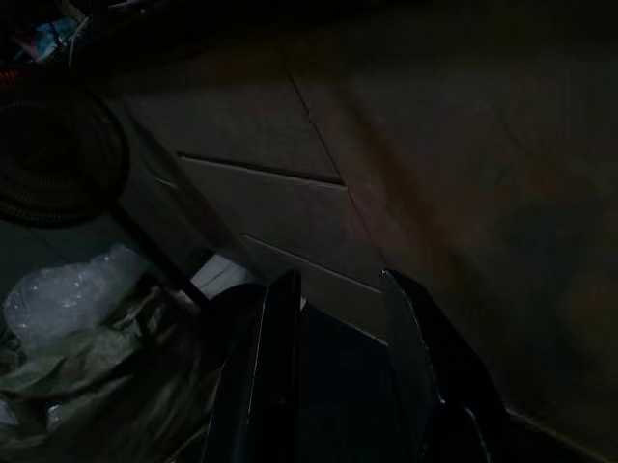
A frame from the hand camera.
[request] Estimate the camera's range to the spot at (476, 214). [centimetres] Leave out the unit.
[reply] 35.5
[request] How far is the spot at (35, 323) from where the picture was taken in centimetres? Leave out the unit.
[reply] 98.4
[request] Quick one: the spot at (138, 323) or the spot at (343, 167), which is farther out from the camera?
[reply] spot at (138, 323)
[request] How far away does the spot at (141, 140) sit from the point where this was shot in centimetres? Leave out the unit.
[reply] 90.9
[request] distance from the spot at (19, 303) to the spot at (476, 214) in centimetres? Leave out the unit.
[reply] 114.4
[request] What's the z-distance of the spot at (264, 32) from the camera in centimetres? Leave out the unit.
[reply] 34.8
